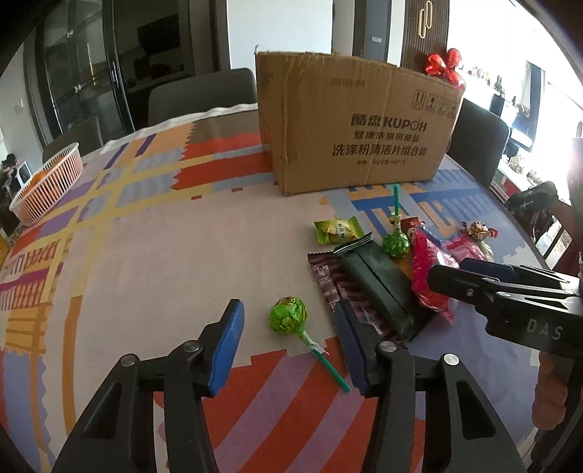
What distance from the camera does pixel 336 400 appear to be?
0.116 meters

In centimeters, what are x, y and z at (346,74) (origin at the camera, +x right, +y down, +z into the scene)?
(4.9, -14.7, 14.2)

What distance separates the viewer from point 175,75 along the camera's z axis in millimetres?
2075

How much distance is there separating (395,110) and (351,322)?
0.207 metres

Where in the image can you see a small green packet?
[337,229]

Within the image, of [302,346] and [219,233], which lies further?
[219,233]

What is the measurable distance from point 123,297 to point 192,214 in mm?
115

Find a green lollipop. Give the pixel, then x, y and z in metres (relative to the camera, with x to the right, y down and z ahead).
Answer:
(288,315), at (0.000, 0.042, 0.134)

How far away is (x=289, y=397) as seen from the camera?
0.119 meters

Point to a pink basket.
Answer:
[47, 182]

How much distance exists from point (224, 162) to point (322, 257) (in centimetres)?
21.4

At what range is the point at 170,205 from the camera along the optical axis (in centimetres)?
24.0

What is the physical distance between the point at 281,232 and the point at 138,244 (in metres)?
0.153

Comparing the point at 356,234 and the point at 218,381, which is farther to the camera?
the point at 356,234

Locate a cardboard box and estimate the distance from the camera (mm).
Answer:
[350,124], 184 mm

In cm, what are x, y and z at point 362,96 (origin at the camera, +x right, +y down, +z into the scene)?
(6.7, -13.7, 16.1)

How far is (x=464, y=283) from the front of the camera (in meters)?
0.101

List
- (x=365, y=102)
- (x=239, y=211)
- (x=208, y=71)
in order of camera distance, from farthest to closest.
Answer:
1. (x=208, y=71)
2. (x=239, y=211)
3. (x=365, y=102)

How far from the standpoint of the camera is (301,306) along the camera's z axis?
5.56 inches

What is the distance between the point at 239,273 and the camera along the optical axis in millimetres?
180

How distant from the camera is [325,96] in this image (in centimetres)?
15.8
